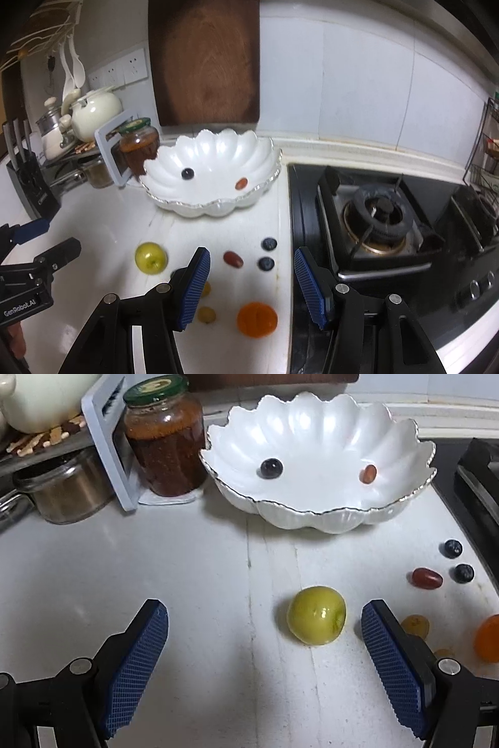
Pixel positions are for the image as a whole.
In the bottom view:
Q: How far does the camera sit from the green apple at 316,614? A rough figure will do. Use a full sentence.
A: The green apple at 316,614 is at a depth of 22 cm.
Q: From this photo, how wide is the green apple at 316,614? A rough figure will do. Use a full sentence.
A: Measured across, the green apple at 316,614 comes to 5 cm.
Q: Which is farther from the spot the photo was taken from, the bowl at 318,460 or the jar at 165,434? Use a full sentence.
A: Comparing how far the bowl at 318,460 and the jar at 165,434 are from the camera, the farther is the bowl.
